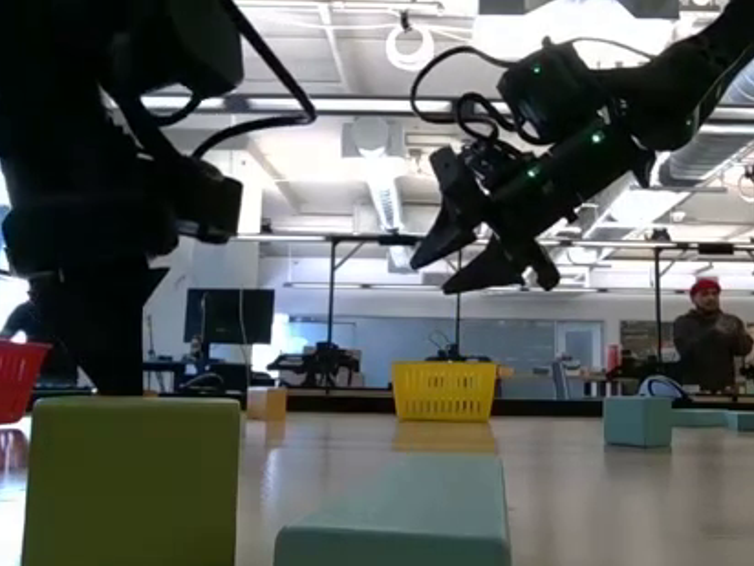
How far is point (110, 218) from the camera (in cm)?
23.9
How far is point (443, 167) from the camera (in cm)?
48.2
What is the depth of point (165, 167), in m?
0.316
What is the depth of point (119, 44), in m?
0.268
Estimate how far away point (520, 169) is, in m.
0.532
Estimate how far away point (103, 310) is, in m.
0.289
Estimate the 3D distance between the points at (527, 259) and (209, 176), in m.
0.343
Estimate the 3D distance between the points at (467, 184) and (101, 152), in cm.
25.9
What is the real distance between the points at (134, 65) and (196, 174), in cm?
6.2
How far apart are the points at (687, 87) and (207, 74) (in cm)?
35.4
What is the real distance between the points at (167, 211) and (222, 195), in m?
0.082
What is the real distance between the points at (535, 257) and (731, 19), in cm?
25.0
